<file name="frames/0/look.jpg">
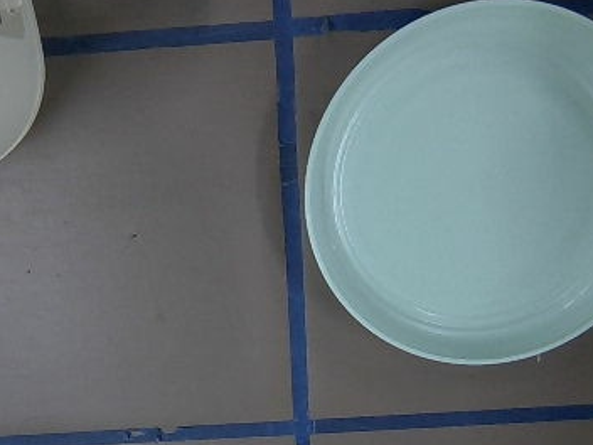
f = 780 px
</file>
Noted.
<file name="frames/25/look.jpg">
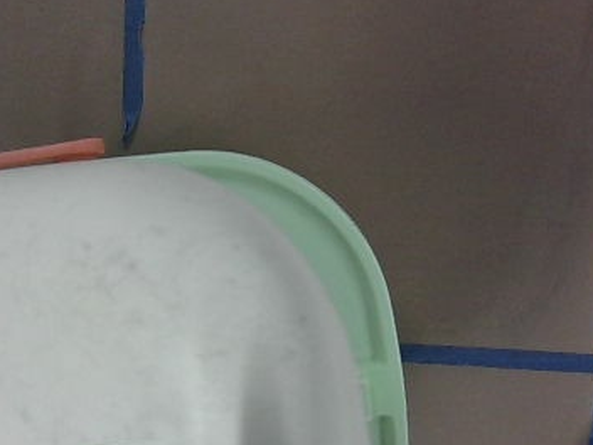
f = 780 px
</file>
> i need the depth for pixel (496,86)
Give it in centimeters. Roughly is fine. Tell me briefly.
Approximately 38 cm.
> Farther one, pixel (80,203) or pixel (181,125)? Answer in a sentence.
That's pixel (181,125).
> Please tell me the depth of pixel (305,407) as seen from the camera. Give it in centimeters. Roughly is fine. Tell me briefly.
Roughly 15 cm from the viewpoint.
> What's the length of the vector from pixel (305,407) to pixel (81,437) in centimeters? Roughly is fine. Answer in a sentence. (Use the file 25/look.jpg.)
I get 5 cm.
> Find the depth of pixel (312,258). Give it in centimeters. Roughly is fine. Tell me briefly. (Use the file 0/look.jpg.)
46 cm.
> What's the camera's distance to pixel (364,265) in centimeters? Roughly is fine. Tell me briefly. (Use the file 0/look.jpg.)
45 cm from the camera.
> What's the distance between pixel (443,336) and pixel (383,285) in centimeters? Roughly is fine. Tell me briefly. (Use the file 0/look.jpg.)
Roughly 5 cm in a straight line.
